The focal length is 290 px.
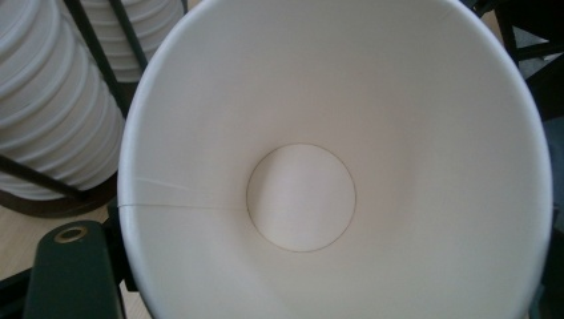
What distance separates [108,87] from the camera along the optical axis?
18.0cm

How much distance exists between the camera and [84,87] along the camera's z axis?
14.7 cm

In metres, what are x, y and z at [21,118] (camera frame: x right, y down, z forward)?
(-0.108, -0.017, 0.119)

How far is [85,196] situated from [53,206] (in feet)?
0.07

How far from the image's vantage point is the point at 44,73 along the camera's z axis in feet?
0.39

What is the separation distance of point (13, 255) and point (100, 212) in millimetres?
53

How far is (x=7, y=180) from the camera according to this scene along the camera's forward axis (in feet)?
0.50

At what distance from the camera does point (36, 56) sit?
0.11m

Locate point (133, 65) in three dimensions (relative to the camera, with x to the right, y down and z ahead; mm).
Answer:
(-110, -70, 213)

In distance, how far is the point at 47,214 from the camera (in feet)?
0.61

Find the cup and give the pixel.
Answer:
(302, 200)

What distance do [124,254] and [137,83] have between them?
0.20 meters

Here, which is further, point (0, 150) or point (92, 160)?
point (92, 160)

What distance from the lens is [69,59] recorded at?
0.433 ft

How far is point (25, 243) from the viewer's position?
0.605 feet

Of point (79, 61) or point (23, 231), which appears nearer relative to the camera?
point (79, 61)

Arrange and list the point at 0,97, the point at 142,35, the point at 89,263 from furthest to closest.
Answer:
the point at 142,35
the point at 0,97
the point at 89,263
